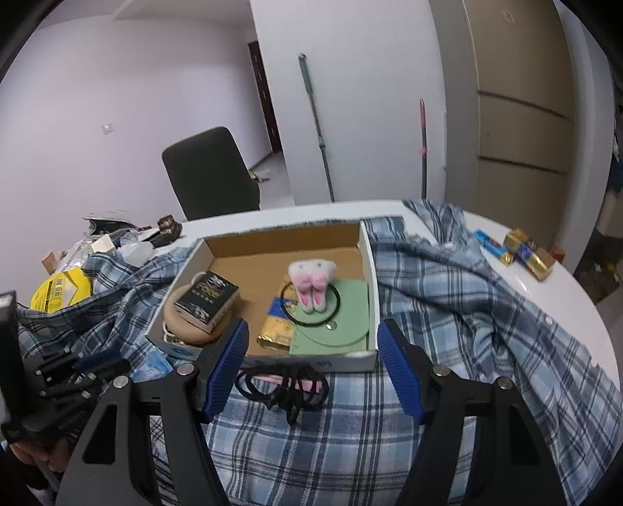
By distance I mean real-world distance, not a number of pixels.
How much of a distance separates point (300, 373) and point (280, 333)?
0.155 feet

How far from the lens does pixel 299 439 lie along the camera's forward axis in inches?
6.06

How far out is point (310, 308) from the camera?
0.22 m

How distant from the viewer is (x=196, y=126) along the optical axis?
2.13 metres

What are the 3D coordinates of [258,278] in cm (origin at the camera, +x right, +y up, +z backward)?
(-7.0, -2.5, -31.3)

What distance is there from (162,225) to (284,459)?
52.8 centimetres

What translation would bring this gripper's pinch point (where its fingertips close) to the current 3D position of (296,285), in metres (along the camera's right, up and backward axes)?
(-0.015, 0.012, -0.092)

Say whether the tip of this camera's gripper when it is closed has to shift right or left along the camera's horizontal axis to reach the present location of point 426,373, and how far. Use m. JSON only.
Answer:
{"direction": "right", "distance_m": 0.041}

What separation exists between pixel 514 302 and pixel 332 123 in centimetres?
127.9

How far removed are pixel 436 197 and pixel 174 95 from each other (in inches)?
99.91

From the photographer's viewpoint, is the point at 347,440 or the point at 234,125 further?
the point at 234,125

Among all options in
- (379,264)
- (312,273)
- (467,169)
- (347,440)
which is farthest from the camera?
(467,169)

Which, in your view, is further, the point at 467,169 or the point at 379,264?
the point at 467,169

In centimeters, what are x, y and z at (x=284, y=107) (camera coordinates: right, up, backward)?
(-14.8, 86.2, -115.1)

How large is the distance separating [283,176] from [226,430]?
3124mm

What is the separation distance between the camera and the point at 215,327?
236 mm

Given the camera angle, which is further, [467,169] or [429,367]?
[467,169]

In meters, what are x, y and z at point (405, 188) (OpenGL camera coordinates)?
(0.562, 0.427, -1.302)

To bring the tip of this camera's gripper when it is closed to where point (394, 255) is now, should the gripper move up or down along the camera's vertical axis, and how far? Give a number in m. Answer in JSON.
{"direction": "up", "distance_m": 0.043}

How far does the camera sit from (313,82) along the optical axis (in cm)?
102.4

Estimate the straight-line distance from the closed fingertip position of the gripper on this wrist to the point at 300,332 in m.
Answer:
0.09

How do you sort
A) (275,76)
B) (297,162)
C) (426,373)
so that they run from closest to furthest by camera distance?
(426,373), (275,76), (297,162)

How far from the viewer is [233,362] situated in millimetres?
90

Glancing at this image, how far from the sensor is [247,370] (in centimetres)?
20.3

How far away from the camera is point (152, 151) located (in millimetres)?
1622

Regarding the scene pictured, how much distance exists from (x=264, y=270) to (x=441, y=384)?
0.925ft

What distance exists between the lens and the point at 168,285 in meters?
0.35
